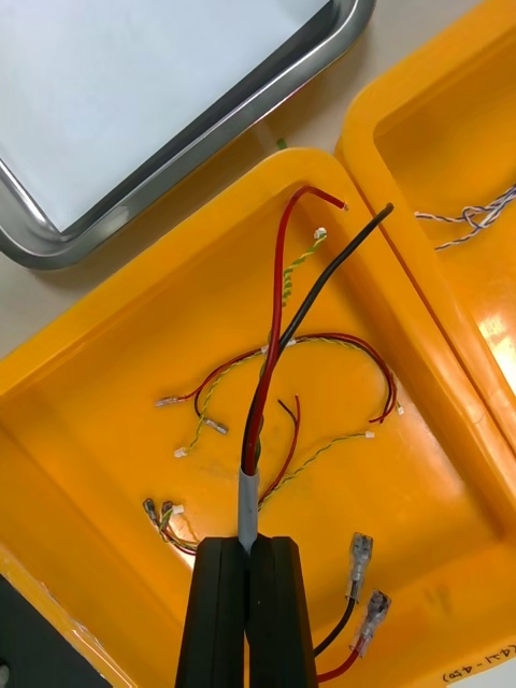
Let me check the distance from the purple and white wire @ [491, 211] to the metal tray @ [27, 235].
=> It's about 0.284 m.
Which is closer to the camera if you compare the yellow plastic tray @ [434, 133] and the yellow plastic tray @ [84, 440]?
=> the yellow plastic tray @ [434, 133]
